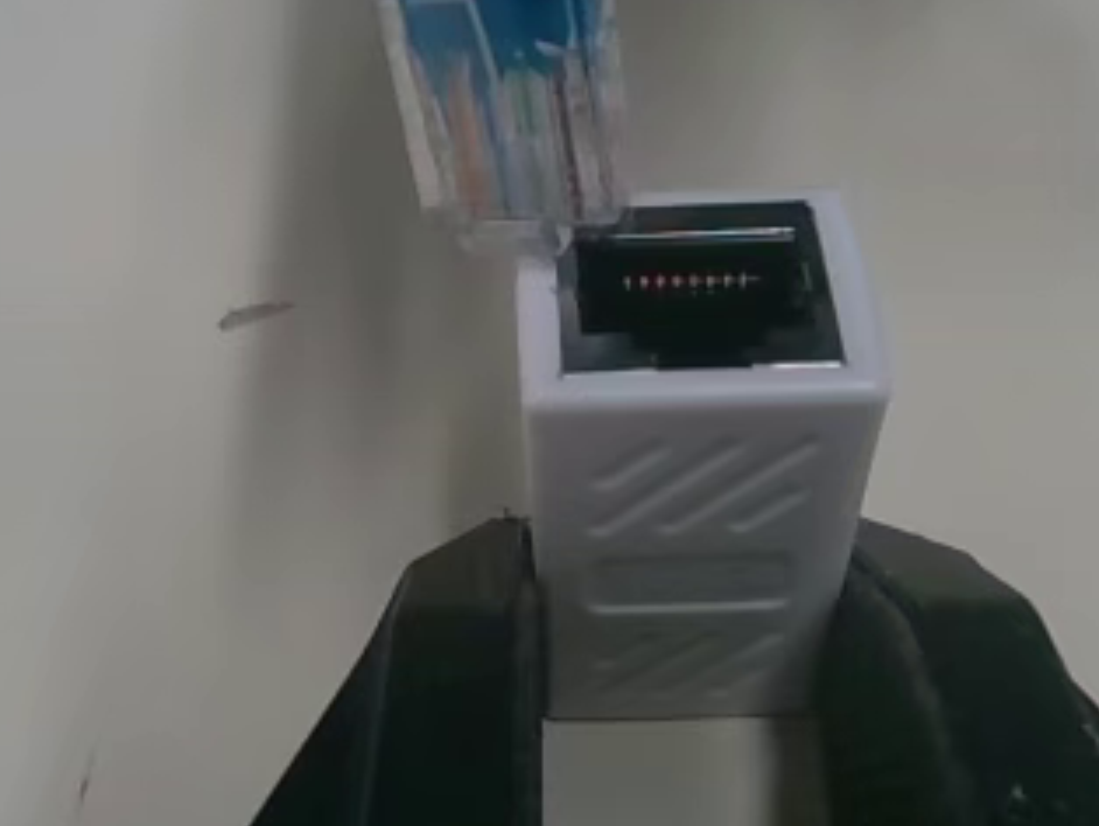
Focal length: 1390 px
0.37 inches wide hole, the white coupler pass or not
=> no
